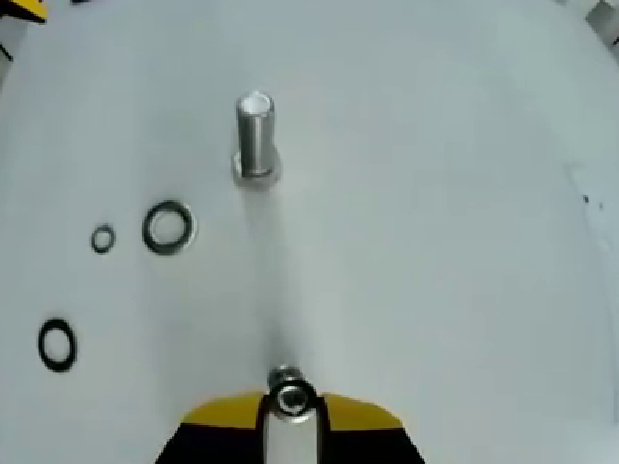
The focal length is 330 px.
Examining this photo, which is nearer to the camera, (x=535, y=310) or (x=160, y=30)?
(x=535, y=310)

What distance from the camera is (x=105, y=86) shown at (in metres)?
0.224

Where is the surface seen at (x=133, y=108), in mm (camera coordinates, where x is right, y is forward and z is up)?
(-134, 220, 99)

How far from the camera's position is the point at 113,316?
0.565 ft

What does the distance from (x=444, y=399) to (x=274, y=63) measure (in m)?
0.283

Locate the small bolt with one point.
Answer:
(291,391)

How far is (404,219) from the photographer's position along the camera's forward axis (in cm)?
22.0

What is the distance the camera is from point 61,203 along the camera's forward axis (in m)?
0.188

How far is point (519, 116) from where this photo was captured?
0.282m

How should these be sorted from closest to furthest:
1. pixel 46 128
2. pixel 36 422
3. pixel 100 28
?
pixel 36 422
pixel 46 128
pixel 100 28

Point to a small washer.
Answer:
[100, 238]

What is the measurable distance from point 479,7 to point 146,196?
1.640ft

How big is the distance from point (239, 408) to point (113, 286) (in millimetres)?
138

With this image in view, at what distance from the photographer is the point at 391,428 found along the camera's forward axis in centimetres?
8.2

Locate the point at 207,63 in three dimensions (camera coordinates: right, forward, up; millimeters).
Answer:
(-82, 242, 143)

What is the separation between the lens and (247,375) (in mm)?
175

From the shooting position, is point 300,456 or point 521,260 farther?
point 521,260

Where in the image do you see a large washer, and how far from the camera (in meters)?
[171, 225], 0.195 meters

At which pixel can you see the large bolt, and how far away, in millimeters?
[255,138], 169 millimeters

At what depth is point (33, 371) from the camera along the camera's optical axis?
149 millimetres

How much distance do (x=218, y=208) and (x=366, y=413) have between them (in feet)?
0.503
